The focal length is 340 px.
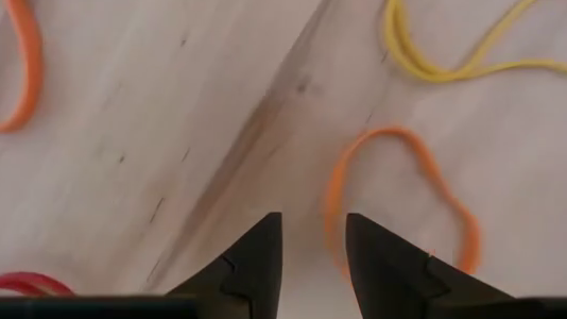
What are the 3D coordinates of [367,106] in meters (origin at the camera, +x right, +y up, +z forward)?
(0.028, 0.017, 0.114)

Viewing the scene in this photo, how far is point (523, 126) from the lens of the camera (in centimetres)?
12.0

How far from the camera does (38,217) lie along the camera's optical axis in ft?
0.354

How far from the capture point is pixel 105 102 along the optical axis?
0.107 m

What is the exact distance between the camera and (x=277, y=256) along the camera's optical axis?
3.39 inches

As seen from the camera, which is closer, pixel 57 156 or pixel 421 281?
pixel 421 281

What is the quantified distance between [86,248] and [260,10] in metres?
0.094

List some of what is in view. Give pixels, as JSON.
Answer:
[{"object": "thin orange rubber band", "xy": [401, 194]}]

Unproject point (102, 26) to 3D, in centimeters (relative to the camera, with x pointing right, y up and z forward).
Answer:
(-5.5, 4.0, 10.5)

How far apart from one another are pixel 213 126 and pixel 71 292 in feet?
0.236

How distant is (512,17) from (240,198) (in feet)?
0.360

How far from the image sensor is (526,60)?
117mm

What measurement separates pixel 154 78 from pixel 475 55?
10.6cm

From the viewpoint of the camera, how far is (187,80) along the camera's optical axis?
0.357 feet

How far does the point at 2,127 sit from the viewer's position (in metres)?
0.104

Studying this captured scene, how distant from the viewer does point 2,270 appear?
0.355 feet
